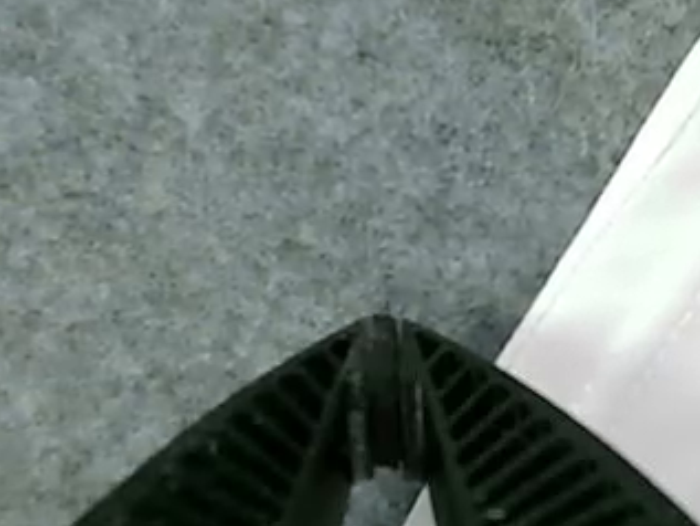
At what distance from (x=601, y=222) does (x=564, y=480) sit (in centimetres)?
5.3

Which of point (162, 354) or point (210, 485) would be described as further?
point (162, 354)

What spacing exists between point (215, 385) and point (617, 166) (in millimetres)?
66

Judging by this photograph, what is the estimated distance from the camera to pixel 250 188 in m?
0.144

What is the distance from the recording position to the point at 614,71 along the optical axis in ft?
0.478

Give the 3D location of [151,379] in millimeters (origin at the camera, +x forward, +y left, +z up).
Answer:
(145, 27, -16)

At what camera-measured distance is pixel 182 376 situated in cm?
14.5

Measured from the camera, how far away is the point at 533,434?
107 millimetres

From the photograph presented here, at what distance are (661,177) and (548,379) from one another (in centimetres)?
3.2

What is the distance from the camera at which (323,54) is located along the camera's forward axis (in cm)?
14.4

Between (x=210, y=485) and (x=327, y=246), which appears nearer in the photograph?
(x=210, y=485)

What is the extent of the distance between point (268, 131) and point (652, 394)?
65 millimetres

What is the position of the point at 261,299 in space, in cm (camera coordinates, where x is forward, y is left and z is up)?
(14.4, 1.2, -0.5)

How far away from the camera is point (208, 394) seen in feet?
0.474

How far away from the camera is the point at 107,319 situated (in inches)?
5.71

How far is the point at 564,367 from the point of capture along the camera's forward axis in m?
0.136

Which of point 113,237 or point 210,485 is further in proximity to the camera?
point 113,237

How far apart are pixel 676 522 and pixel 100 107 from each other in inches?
3.76

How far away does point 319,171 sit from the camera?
0.144 m

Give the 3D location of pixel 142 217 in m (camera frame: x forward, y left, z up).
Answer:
(0.145, 0.029, 0.007)
